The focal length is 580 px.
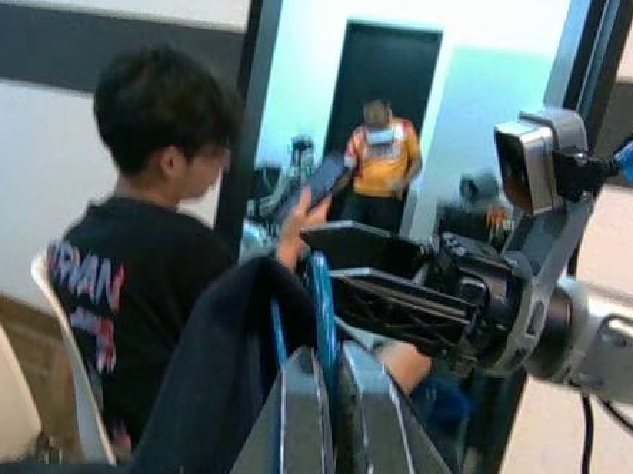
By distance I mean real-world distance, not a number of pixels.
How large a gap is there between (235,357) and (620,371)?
0.262 m

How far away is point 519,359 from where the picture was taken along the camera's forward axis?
11.34 inches

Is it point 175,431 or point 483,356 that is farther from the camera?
point 483,356

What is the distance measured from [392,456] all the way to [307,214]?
1004mm

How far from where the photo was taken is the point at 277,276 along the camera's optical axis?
0.479ft

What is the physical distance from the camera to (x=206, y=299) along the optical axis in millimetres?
136

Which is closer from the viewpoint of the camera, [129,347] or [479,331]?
[479,331]

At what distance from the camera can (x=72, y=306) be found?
0.878 meters

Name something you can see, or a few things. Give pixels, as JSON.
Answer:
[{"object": "blue hanger", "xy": [319, 303]}]

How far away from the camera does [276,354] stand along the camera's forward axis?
131 millimetres

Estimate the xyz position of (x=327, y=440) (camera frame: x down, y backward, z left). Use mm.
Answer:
(26, -74, -1)

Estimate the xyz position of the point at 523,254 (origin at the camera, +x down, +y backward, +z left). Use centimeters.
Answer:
(0.9, -29.9, -10.3)

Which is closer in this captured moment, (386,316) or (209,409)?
(209,409)

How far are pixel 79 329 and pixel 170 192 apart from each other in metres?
0.257

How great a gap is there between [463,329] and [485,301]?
1.7cm

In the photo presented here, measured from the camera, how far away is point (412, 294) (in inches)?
10.39

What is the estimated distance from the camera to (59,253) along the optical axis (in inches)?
36.48

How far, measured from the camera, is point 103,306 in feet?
2.780
